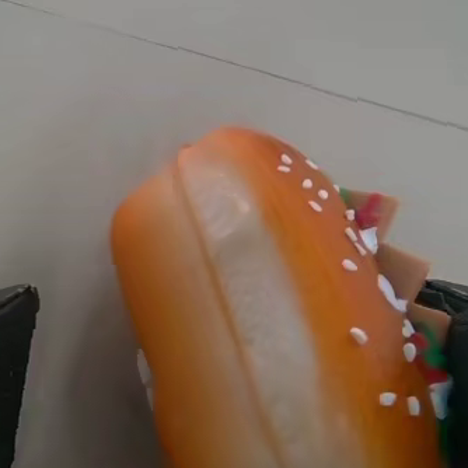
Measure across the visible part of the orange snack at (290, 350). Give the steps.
Real span ~ 3.9 cm
Edges: (154, 385), (406, 321)
Span in pixels = sqrt((406 - 154)**2 + (385 - 321)**2) = 260 px
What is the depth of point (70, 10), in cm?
18.0
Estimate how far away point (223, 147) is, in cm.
9.4
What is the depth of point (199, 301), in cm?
8.0
